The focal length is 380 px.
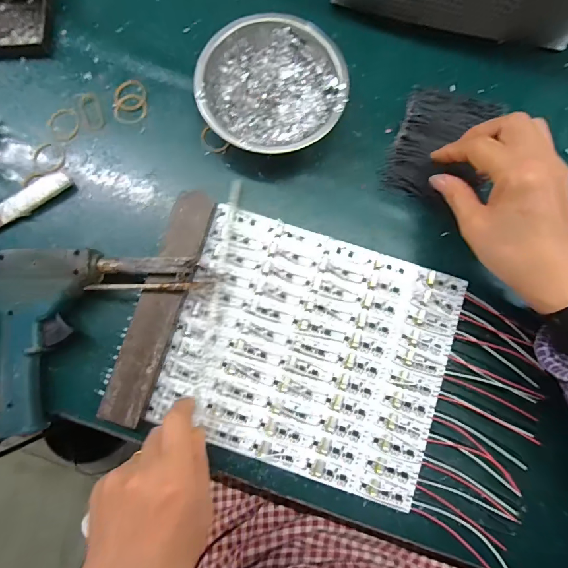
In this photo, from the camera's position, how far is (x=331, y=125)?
0.315 meters

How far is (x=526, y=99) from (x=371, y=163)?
0.172 meters

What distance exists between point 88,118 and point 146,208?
4.09 inches

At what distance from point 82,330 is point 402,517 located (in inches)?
11.94

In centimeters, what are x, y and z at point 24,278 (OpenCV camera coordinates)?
(-20.8, -0.5, 29.0)

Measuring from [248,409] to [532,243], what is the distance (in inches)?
9.55

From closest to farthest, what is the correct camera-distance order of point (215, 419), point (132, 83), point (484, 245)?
point (484, 245)
point (215, 419)
point (132, 83)

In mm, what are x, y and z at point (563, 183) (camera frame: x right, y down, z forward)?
(182, -66, 254)

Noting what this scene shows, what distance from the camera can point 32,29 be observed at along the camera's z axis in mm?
349

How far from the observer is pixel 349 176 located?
0.353 meters

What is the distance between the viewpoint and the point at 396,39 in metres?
0.379

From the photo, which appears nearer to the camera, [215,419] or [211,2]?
[215,419]

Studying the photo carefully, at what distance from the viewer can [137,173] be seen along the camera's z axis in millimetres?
339

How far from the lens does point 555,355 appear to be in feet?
0.930

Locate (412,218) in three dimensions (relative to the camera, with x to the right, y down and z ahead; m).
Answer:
(0.117, -0.061, 0.350)

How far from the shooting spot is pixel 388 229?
35.3cm

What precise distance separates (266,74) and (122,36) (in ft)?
0.488

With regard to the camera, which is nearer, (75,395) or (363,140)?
(75,395)

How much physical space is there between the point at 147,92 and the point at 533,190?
32.9cm

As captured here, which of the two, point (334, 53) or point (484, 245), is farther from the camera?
point (334, 53)

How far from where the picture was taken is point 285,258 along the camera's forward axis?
334 mm

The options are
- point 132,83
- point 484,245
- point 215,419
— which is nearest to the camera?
point 484,245

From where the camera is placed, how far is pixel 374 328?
1.080 feet
